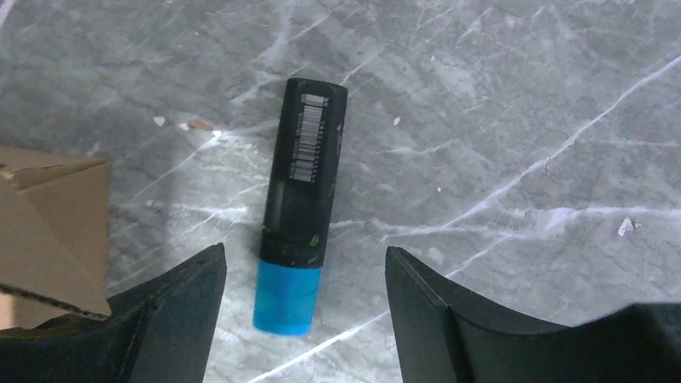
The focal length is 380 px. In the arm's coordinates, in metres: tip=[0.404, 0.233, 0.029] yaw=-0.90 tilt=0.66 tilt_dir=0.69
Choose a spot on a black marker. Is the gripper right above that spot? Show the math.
Black marker: pixel (314, 101)
Going straight down, the gripper lands at: (306, 251)
Gap right in the image: about 0.003 m
Gap up in the image: about 0.059 m
Image right, in the arm's axes = (cos(yaw), sin(yaw)) = (cos(-0.90), sin(-0.90)) = (0.622, -0.783)
Image up, in the arm's axes = (-sin(yaw), cos(yaw)) = (0.783, 0.622)
Move = gap right * image right + gap up * image up = 0.003 * (0.622, -0.783) + 0.059 * (0.783, 0.622) = (0.048, 0.034) m
Goal = tip + move = (0.404, 0.233) + (0.048, 0.034) = (0.452, 0.267) m
Length of the move = sqrt(0.048^2 + 0.034^2) = 0.059 m
Lined up (within 0.02 m)? 0.059 >= 0.02, so no
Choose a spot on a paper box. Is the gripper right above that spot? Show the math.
Paper box: pixel (26, 195)
Going straight down, the gripper lands at: (306, 251)
Gap right in the image: about -0.078 m
Gap up in the image: about 0.030 m
Image right, in the arm's axes = (cos(yaw), sin(yaw)) = (cos(-0.90), sin(-0.90)) = (0.622, -0.783)
Image up, in the arm's axes = (-sin(yaw), cos(yaw)) = (0.783, 0.622)
Move = gap right * image right + gap up * image up = -0.078 * (0.622, -0.783) + 0.030 * (0.783, 0.622) = (-0.025, 0.080) m
Goal = tip + move = (0.404, 0.233) + (-0.025, 0.080) = (0.379, 0.313) m
Length of the move = sqrt((-0.025)^2 + 0.080^2) = 0.084 m
Lined up (within 0.02 m)? 0.084 >= 0.02, so no
